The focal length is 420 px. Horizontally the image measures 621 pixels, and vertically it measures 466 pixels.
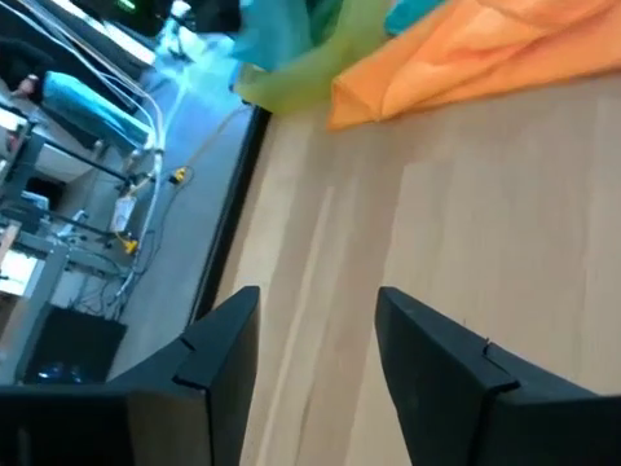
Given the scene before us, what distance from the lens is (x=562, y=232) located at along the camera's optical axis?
0.264 metres

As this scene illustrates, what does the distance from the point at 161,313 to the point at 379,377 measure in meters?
2.229

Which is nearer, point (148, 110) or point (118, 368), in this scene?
point (118, 368)

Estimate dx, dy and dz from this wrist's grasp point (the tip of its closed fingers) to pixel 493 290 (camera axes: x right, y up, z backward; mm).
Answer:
(116, -17, -170)

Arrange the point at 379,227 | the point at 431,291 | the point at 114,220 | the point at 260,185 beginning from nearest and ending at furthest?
the point at 431,291, the point at 379,227, the point at 260,185, the point at 114,220

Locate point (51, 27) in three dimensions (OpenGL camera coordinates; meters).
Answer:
(-2.198, 1.738, -3.390)

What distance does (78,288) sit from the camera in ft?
8.973

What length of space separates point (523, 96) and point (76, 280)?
3.047m

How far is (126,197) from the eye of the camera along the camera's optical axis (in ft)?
10.248

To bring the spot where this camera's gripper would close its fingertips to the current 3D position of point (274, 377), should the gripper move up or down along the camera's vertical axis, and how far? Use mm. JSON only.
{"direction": "down", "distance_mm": 114}

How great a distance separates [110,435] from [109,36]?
4.507 metres

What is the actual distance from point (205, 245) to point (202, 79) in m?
1.631

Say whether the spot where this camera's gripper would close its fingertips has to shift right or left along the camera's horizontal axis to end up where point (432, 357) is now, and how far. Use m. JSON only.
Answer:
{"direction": "right", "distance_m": 0.018}

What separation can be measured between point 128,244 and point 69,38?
1.989 metres

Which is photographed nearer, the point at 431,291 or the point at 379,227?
the point at 431,291

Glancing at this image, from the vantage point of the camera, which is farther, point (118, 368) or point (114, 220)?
point (114, 220)

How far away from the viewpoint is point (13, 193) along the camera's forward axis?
9.159 feet

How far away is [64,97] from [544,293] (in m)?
3.480

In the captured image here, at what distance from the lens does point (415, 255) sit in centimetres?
33.1

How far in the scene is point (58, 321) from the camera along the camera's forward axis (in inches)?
92.41

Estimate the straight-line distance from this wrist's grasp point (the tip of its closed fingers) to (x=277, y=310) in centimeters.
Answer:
31.7

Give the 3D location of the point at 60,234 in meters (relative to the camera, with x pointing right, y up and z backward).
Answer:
(-1.959, -0.015, -3.135)

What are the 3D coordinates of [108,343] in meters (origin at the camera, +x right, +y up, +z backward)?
(-1.265, -0.690, -2.516)

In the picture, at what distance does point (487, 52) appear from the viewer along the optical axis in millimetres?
335

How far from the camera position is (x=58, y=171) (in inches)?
170.04

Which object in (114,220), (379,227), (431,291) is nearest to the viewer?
(431,291)

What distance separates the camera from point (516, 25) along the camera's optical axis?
31.4 cm
